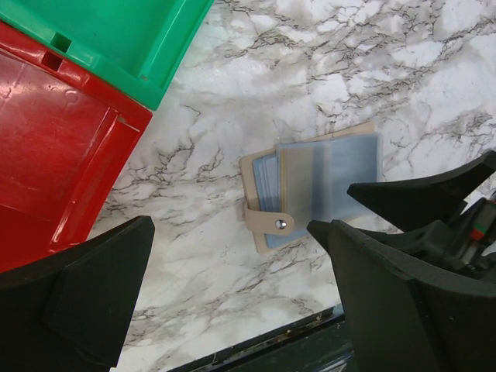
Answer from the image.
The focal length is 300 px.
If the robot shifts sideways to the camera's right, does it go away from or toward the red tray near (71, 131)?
away from
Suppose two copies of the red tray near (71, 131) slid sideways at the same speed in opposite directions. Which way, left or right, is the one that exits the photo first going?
left
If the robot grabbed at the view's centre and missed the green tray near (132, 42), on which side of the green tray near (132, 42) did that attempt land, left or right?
right
